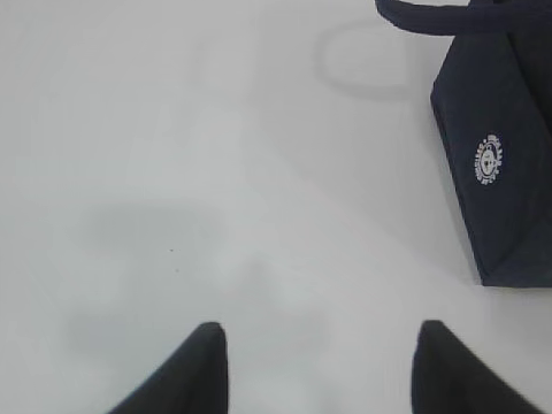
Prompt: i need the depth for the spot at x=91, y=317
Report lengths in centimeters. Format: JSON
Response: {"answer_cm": 41.0}

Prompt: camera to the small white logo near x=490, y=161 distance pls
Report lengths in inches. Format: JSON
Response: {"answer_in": 15.6}

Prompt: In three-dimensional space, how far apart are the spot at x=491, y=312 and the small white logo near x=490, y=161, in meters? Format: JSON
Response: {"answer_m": 0.107}

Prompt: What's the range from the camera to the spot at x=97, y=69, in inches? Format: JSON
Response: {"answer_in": 23.3}

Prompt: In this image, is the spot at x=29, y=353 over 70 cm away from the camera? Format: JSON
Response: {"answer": false}

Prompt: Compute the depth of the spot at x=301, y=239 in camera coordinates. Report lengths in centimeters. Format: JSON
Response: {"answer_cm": 44.3}

